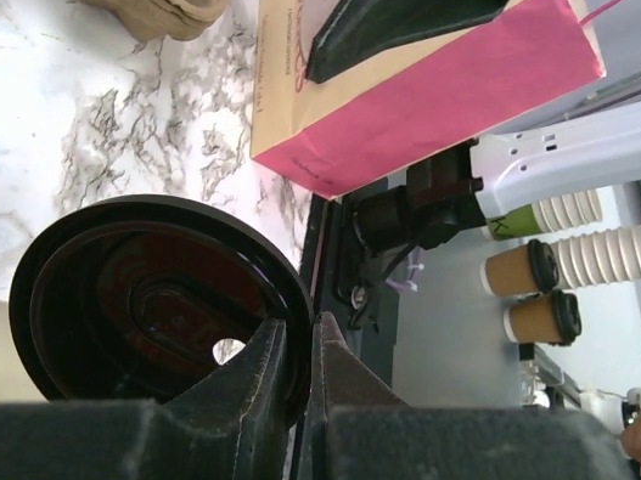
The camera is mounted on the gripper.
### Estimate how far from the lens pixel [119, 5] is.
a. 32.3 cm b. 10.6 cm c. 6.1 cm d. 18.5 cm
a. 32.3 cm

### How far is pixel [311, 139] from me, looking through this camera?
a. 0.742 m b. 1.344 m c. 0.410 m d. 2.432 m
c. 0.410 m

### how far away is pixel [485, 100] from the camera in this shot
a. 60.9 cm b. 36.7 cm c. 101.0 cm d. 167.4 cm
b. 36.7 cm

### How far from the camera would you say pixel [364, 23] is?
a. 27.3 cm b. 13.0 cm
b. 13.0 cm

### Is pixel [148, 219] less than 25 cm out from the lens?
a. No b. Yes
b. Yes

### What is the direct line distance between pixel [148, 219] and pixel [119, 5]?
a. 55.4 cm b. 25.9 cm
b. 25.9 cm

